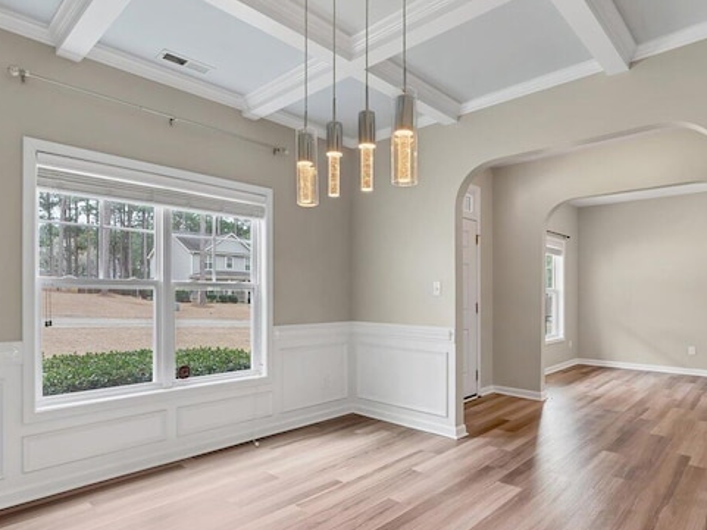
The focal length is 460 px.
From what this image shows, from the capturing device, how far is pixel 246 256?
415cm

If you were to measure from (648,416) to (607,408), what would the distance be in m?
0.40

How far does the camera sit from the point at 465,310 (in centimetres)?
535

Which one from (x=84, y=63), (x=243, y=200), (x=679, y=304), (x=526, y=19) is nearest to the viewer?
(x=526, y=19)

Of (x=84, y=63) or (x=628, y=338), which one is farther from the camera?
(x=628, y=338)

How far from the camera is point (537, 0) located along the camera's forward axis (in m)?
2.53

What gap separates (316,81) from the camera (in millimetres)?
3371

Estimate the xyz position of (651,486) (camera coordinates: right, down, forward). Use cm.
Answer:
(199, 148, 288)

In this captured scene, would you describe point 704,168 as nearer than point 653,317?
Yes

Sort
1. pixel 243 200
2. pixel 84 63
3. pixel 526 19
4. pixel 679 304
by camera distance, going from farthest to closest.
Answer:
pixel 679 304
pixel 243 200
pixel 84 63
pixel 526 19

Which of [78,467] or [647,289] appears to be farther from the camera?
[647,289]

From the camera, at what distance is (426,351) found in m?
4.20

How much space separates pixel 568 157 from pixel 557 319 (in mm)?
3213

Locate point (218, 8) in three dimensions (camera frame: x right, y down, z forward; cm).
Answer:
(-73, -141, 259)

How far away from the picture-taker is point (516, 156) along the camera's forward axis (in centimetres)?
373

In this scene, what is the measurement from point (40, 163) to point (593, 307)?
773cm

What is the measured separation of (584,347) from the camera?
7652 mm

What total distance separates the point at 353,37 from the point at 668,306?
6.54 meters

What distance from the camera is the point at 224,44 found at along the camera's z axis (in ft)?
10.2

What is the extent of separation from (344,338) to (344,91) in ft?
7.98

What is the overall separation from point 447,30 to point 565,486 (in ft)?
9.82

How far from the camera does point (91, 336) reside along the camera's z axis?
3284mm

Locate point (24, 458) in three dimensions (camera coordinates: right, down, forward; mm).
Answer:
(-1998, 1186, 2857)
